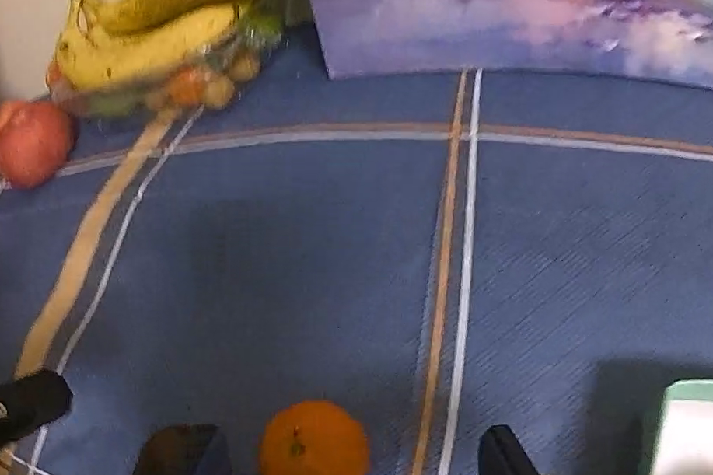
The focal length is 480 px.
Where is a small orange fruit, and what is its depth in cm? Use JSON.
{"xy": [314, 451], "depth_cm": 14.9}
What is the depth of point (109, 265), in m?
0.26
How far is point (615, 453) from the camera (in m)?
0.15
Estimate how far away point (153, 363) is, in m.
0.21
